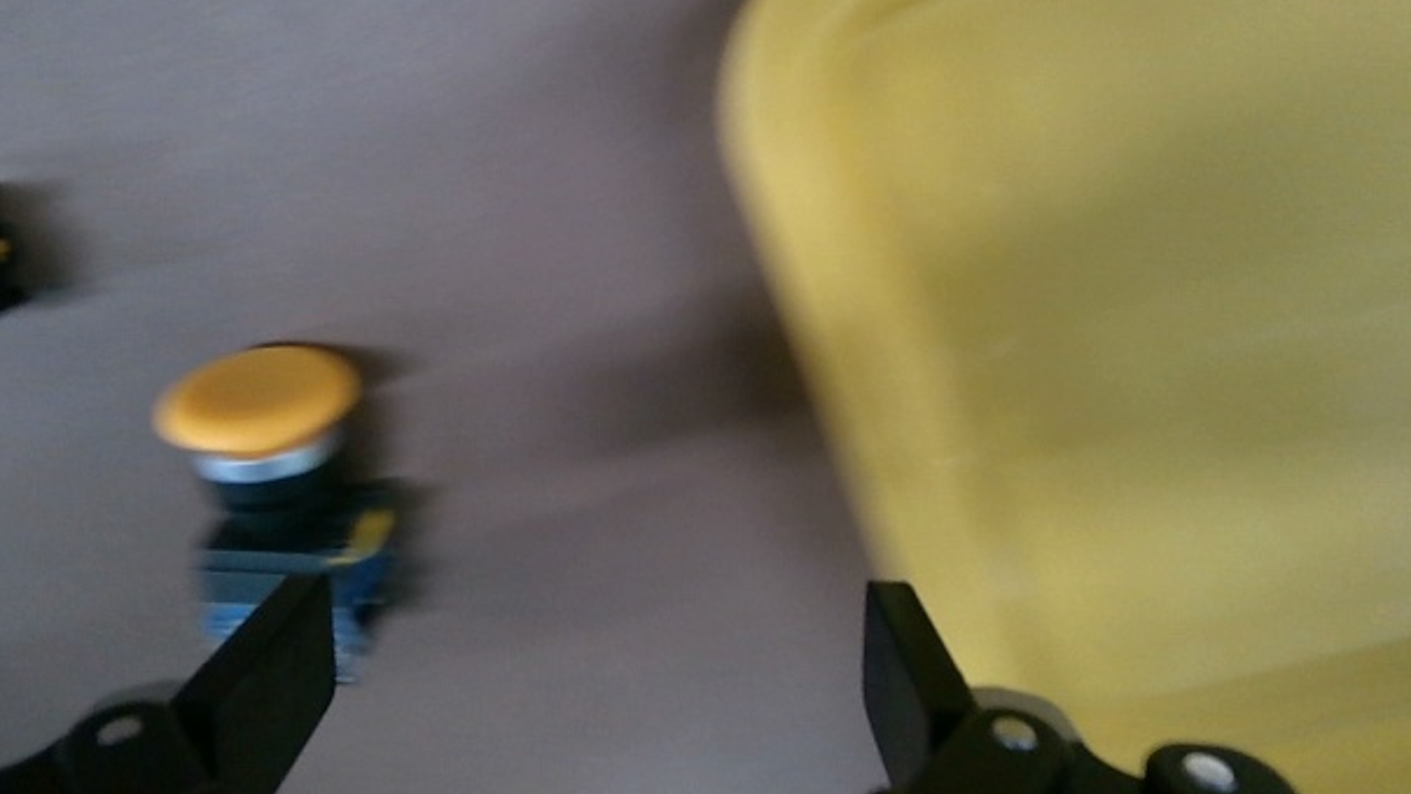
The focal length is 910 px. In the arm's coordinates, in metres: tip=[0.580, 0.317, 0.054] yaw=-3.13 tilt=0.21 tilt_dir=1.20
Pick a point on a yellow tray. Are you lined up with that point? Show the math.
Yellow tray: at (1066, 108)
Spot straight below the gripper: (642, 437)
Offset right in the picture ≈ 0.092 m
Offset up in the picture ≈ 0.081 m
Picture right, in the arm's axes = (cos(yaw), sin(yaw)) = (cos(-3.13), sin(-3.13)) = (-1.000, -0.012)
Picture up, in the arm's axes = (-sin(yaw), cos(yaw)) = (0.012, -1.000)
Move = offset right * picture right + offset up * picture up = 0.092 * (-1.000, -0.012) + 0.081 * (0.012, -1.000) = (-0.091, -0.082) m
New position = tip + move = (0.580, 0.317) + (-0.091, -0.082) = (0.489, 0.235) m
Distance to move = sqrt((-0.091)^2 + (-0.082)^2) = 0.122 m
Lined up (within 0.02 m)? 0.122 >= 0.02, so no
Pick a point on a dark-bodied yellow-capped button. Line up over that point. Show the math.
Dark-bodied yellow-capped button: at (260, 400)
Spot straight below the gripper: (642, 437)
Offset right in the picture ≈ -0.083 m
Offset up in the picture ≈ 0.020 m
Picture right, in the arm's axes = (cos(yaw), sin(yaw)) = (cos(-3.13), sin(-3.13)) = (-1.000, -0.012)
Picture up, in the arm's axes = (-sin(yaw), cos(yaw)) = (0.012, -1.000)
Move = offset right * picture right + offset up * picture up = -0.083 * (-1.000, -0.012) + 0.020 * (0.012, -1.000) = (0.083, -0.019) m
New position = tip + move = (0.580, 0.317) + (0.083, -0.019) = (0.663, 0.298) m
Distance to move = sqrt(0.083^2 + (-0.019)^2) = 0.085 m
Lined up already (within 0.02 m)? 0.085 >= 0.02, so no
